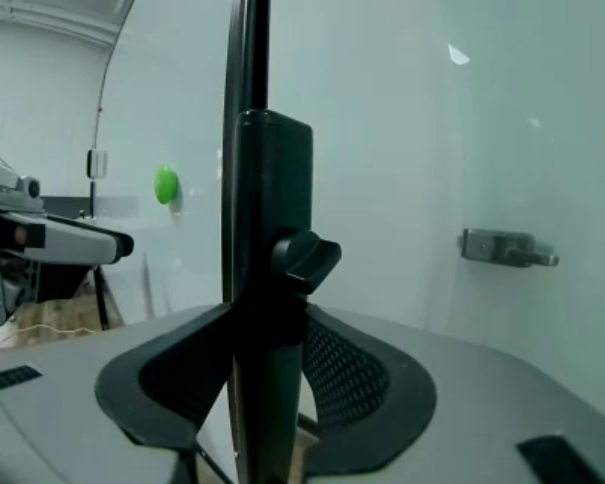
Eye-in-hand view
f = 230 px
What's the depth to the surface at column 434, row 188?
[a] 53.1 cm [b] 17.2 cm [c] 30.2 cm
a
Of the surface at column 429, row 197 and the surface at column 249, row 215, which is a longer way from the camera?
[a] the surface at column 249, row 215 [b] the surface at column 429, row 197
b
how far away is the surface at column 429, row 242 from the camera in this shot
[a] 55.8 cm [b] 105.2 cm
a
